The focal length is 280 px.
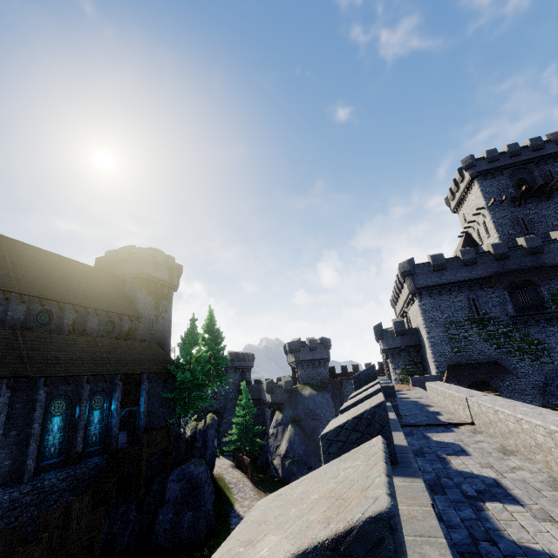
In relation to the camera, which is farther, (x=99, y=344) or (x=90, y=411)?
(x=99, y=344)

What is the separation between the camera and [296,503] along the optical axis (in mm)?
1891

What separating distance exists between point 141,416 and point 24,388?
10.1m

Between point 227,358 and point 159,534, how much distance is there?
16499 mm

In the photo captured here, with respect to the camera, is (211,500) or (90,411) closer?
(90,411)

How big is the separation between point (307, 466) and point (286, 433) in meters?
4.82

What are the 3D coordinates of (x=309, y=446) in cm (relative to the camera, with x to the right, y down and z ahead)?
(389, 2171, 3609)

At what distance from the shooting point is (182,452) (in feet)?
84.0

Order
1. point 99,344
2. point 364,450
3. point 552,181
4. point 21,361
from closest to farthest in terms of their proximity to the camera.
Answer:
point 364,450, point 21,361, point 99,344, point 552,181

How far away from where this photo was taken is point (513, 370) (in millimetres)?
27234

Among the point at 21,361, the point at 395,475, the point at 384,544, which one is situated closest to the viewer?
the point at 384,544

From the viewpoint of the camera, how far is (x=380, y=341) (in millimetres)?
39031

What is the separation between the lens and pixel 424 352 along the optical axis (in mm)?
33312

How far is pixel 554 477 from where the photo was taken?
600cm

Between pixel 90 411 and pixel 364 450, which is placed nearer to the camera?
pixel 364 450

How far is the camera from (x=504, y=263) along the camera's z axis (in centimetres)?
2964

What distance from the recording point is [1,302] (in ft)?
64.3

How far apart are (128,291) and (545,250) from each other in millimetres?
45097

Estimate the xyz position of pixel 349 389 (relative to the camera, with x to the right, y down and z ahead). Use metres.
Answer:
(11.28, 17.73, 44.84)

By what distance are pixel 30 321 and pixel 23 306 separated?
1.27 m

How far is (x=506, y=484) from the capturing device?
19.2 feet

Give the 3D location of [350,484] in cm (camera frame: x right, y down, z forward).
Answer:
(43, 124, 168)

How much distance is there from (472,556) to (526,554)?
0.69 meters
